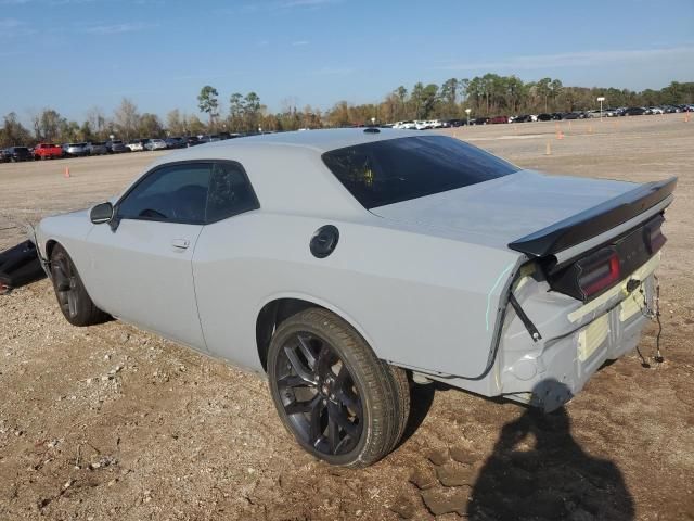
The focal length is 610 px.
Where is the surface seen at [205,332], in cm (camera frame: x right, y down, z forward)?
(-84, 43, 360)

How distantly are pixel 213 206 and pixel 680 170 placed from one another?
13.1 meters

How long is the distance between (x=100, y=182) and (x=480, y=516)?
2211 centimetres

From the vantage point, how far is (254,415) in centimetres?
367

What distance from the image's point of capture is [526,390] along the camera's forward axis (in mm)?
2424

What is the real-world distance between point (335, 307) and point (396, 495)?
910 mm

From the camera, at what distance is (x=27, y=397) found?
4.17m

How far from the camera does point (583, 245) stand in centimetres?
243

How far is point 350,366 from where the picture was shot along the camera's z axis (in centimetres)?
273

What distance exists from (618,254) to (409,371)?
1.11 meters

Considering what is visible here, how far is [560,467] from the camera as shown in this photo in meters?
2.89

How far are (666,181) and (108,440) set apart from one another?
11.1ft

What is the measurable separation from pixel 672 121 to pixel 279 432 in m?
56.1

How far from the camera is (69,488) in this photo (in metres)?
3.08

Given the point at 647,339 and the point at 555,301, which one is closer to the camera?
the point at 555,301

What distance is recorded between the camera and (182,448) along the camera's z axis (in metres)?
3.36

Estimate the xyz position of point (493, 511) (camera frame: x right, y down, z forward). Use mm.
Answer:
(632, 1080, 2623)

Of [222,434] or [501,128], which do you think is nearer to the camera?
[222,434]

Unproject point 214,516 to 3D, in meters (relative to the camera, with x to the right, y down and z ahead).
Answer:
(-0.61, 1.17, 2.80)

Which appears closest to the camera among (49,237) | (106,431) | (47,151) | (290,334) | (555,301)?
(555,301)

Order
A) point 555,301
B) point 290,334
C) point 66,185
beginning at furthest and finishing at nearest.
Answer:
point 66,185 → point 290,334 → point 555,301

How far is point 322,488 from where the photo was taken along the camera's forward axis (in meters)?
2.91

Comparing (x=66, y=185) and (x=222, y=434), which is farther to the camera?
(x=66, y=185)
